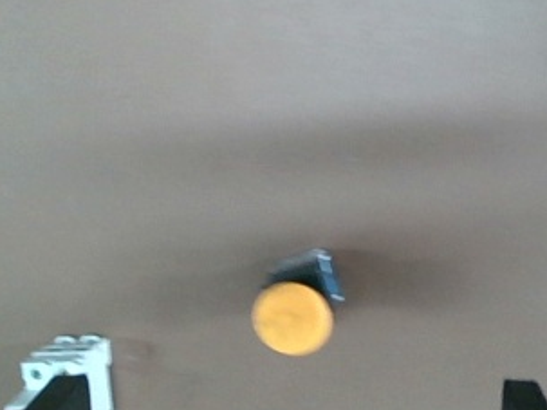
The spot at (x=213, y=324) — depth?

~0.463 m

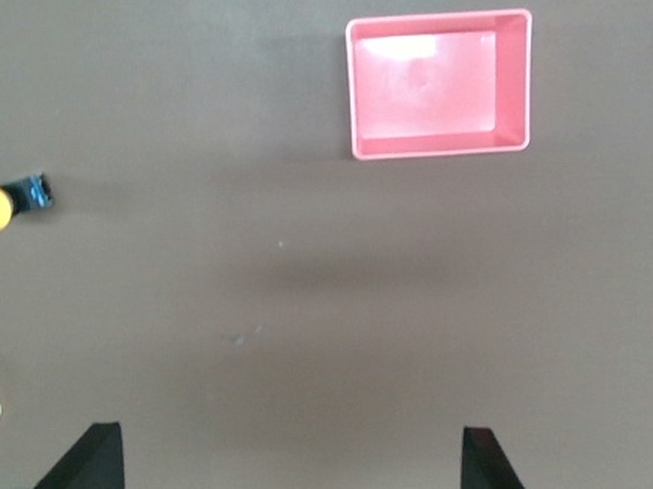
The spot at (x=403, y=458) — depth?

~0.620 m

